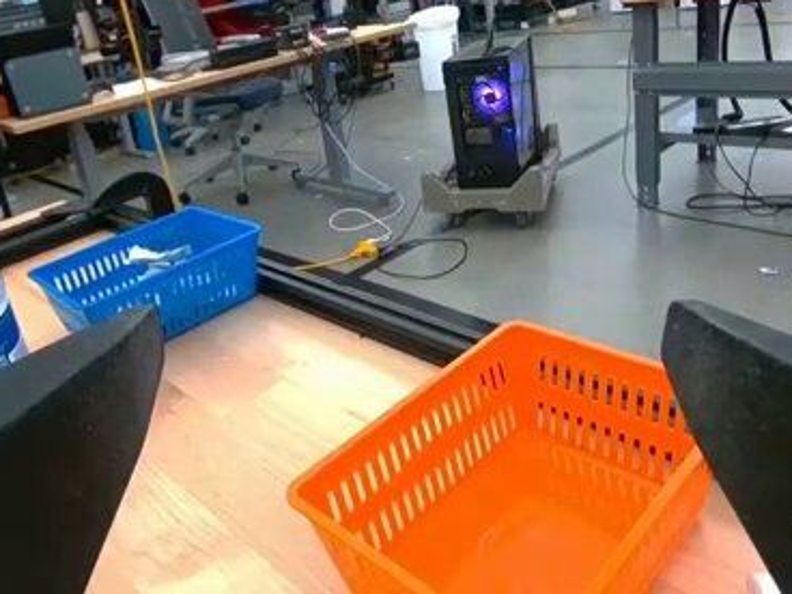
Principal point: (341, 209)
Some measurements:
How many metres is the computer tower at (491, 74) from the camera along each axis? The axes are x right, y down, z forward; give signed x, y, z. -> (0.500, -0.463, 2.372)
